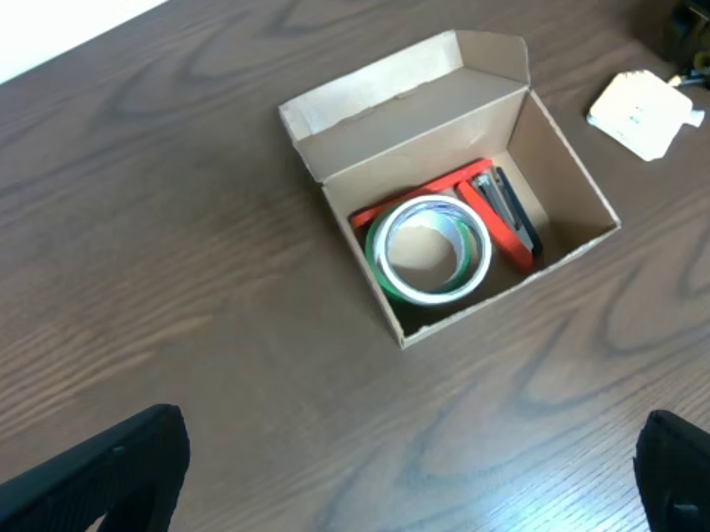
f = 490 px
Question: my fingertips and the box at pixel (437, 109), less than 0.2 m apart?
Answer: No.

